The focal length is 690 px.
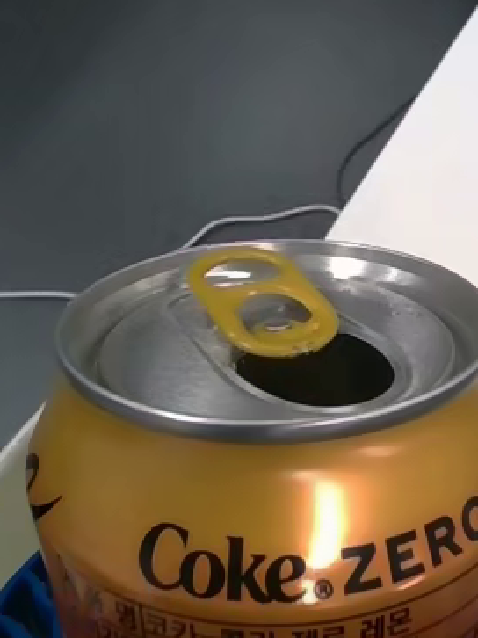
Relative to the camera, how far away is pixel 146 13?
5.115ft

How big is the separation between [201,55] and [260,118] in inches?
8.47

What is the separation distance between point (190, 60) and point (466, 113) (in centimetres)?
107.4

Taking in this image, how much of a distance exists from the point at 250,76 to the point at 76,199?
1.490 ft

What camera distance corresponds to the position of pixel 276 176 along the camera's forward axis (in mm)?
1384

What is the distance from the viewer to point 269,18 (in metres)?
1.53

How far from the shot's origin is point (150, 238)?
4.447 ft

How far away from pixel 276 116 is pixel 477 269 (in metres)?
1.01

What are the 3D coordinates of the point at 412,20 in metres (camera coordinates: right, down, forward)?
(0.386, -0.667, 1.502)

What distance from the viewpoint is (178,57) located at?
1508mm

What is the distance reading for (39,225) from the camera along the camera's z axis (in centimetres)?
138.3

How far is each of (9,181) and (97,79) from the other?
296mm

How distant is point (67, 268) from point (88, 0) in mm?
671

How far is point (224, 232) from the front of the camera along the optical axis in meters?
1.35

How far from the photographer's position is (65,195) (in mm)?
1404

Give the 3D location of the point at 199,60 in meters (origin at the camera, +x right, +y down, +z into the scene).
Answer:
(-0.085, -0.562, 1.500)

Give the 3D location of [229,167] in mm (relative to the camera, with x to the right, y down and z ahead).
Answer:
(-18, -306, 1398)

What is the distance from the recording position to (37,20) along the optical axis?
1574 millimetres
